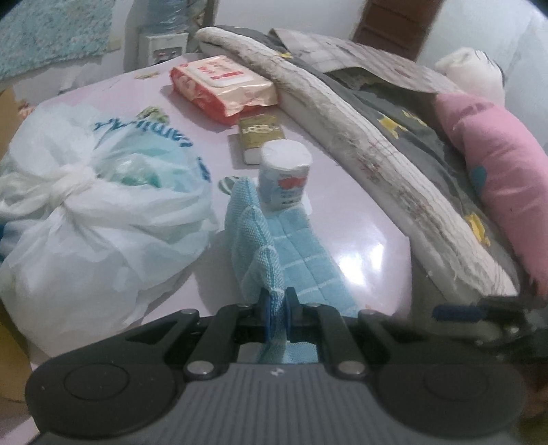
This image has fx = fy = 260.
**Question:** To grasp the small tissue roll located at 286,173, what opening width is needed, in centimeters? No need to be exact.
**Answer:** Approximately 4 centimeters.

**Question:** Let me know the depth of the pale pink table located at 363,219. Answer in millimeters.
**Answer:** Approximately 279 millimeters.

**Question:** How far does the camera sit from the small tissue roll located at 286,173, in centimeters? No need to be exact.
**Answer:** Approximately 22 centimeters.

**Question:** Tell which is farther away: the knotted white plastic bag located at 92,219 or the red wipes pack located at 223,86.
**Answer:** The red wipes pack.

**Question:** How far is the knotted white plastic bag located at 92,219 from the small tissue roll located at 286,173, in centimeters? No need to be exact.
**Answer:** Approximately 16 centimeters.

